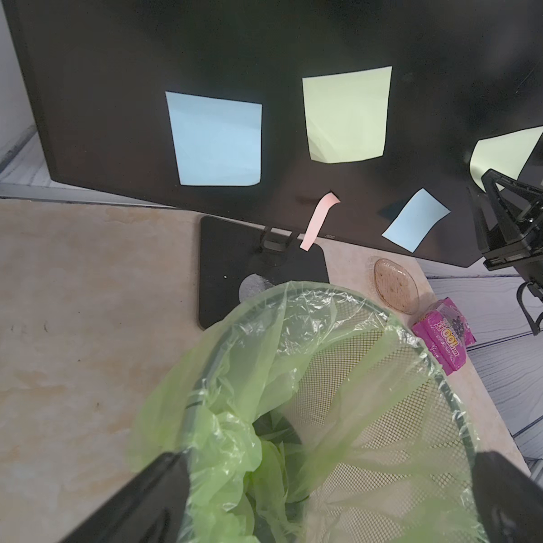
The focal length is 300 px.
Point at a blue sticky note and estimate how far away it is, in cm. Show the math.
Location: (215, 127)
Opposite edges: (173, 138), (260, 140)
Size in the image = √((260 − 173)² + (140 − 138)²) = 87 px
True size ≈ 7.7 cm
Depth = focal length × true size / size in the image = 300 × 7.7 / 87 = 26.6 cm
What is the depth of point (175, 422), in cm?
15.8
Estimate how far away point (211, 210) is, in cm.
34.5
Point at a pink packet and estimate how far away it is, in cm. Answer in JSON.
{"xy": [444, 329], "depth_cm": 68.9}
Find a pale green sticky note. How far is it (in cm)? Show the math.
Location: (344, 98)
Opposite edges: (305, 120), (386, 112)
Size in the image = √((386 − 305)² + (120 − 112)²) = 81 px
True size ≈ 7.3 cm
Depth = focal length × true size / size in the image = 300 × 7.3 / 81 = 27.0 cm
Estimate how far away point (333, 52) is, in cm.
23.3
